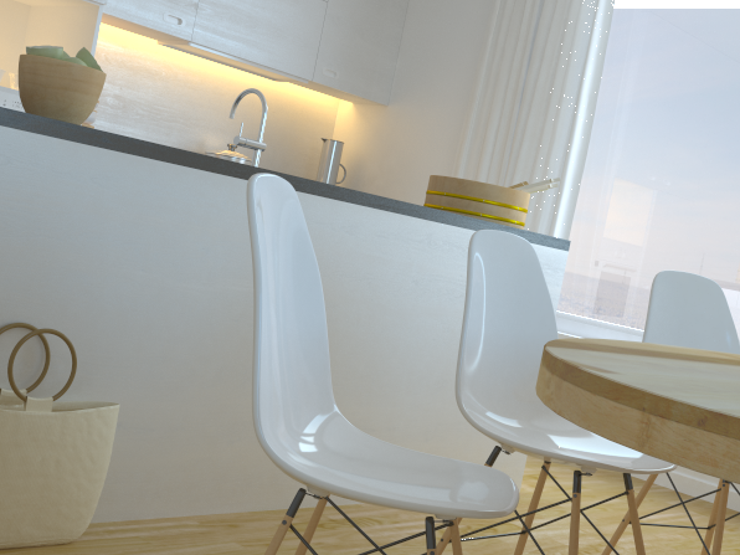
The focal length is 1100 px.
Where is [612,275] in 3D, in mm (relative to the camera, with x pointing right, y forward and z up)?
(1142, 5188, 12)

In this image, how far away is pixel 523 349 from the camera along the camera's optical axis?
2612 mm

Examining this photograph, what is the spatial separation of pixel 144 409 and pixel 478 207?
5.12 feet

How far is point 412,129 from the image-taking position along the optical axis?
599 centimetres

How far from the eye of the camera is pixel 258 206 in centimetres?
171

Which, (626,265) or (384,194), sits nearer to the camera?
(626,265)

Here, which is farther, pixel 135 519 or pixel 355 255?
pixel 355 255

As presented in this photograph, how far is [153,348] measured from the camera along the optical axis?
276cm

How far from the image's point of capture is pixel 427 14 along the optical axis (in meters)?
6.01

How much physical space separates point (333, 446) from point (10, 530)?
0.92 m

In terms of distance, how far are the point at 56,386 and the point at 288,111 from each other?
12.3 ft

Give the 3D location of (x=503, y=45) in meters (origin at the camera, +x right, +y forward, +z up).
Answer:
(0.68, 5.57, 1.18)

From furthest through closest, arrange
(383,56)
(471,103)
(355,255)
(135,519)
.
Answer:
1. (383,56)
2. (471,103)
3. (355,255)
4. (135,519)

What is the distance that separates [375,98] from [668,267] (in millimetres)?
1934

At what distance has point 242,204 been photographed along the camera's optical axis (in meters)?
2.89

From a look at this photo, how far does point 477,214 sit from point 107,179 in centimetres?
163

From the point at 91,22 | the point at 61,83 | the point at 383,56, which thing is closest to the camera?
the point at 61,83

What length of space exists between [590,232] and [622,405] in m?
4.14

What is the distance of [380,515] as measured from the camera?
335 cm

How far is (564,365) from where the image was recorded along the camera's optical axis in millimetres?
1392

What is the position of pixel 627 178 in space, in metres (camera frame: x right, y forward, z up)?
(1.21, 5.19, 0.47)

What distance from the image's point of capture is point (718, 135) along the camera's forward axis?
491cm
